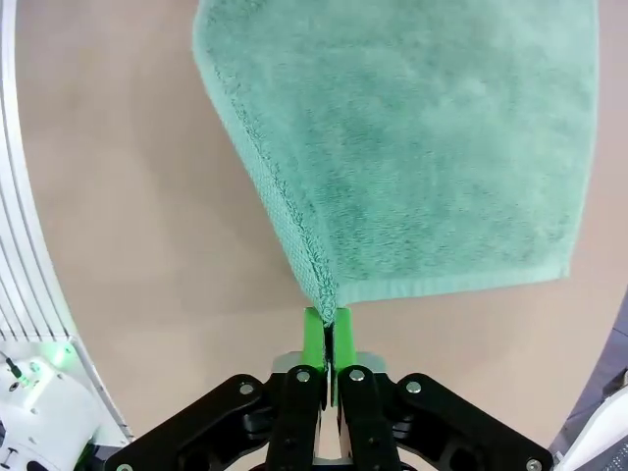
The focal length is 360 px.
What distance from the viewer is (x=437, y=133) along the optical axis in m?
0.222

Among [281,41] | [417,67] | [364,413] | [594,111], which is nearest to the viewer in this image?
[364,413]

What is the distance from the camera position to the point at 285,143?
0.679 ft

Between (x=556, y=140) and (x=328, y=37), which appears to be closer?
(x=328, y=37)

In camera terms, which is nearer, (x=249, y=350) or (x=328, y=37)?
(x=328, y=37)

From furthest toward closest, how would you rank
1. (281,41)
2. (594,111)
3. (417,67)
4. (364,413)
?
(594,111), (417,67), (281,41), (364,413)

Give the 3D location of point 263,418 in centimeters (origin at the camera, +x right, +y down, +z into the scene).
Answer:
(-1.6, 5.2, 9.6)

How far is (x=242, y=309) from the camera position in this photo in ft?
0.840

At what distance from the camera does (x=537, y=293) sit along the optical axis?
291mm

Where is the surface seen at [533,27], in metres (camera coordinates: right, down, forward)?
(0.163, -0.161, 0.195)

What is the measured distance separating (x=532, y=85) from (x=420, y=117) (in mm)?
101

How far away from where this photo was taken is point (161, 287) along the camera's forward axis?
0.241 meters

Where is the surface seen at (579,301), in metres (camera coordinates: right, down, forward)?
(0.286, 0.065, 0.307)

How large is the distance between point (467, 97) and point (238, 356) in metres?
0.260

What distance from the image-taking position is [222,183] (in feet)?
0.717

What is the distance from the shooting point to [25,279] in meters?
0.362

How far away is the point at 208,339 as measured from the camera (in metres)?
0.263

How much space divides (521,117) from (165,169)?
0.254 m

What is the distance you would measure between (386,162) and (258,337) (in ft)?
0.528

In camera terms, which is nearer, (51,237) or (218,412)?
(218,412)

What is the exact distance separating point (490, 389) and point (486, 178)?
0.239m

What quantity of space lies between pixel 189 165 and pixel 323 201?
8.9cm

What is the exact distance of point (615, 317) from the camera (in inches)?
13.20
